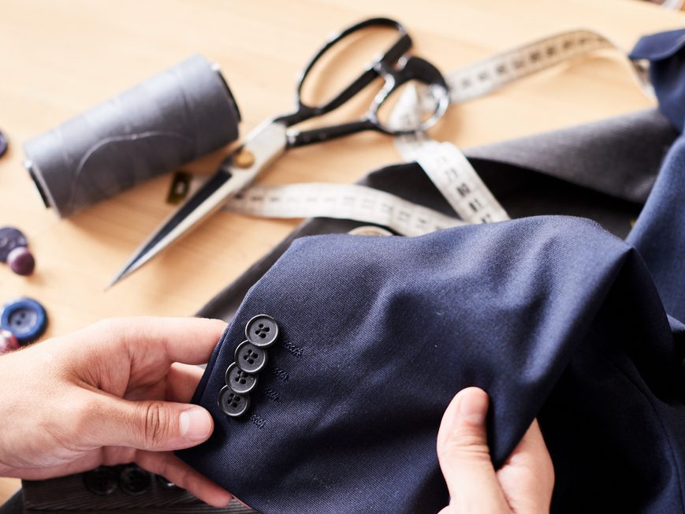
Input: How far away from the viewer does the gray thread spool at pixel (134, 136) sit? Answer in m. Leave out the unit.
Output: 0.619
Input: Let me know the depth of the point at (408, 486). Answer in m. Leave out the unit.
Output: 0.502
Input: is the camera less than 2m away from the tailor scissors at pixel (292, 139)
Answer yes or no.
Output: Yes.
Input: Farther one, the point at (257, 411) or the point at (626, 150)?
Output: point at (626, 150)
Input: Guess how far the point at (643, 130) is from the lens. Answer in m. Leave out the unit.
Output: 0.619
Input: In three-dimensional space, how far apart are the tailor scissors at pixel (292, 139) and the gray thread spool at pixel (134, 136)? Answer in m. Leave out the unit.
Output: 0.092
